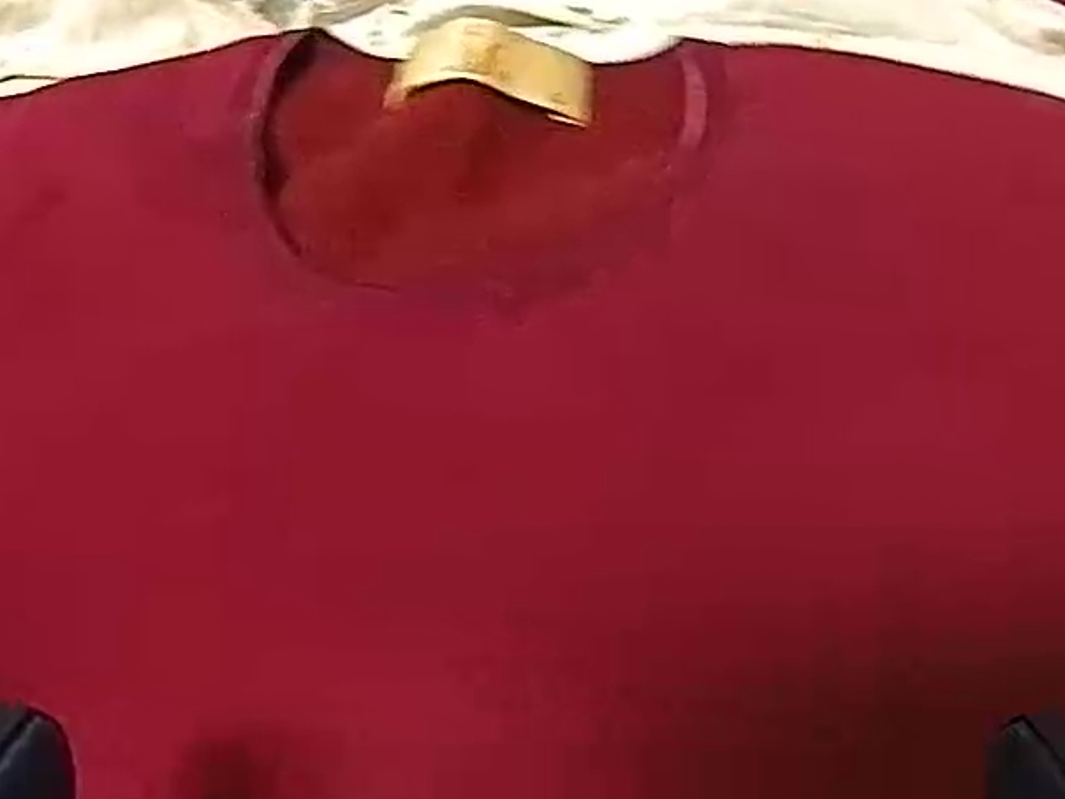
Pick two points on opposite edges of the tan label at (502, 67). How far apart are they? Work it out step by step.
Physical span ≈ 4.4 cm
Opposite edges: (405, 55), (593, 79)
Apparent span = √((593 − 405)² + (79 − 55)²) = 190 px
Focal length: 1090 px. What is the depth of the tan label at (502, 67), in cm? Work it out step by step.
Depth = focal length × physical span ÷ apparent span = 1090 × 4.4 ÷ 190 = 25.2 cm
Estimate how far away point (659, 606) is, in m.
0.15
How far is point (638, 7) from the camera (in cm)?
27.3
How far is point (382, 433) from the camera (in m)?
0.17
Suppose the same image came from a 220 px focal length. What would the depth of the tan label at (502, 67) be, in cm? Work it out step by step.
Depth = focal length × physical span ÷ apparent span = 220 × 4.4 ÷ 190 = 5.1 cm
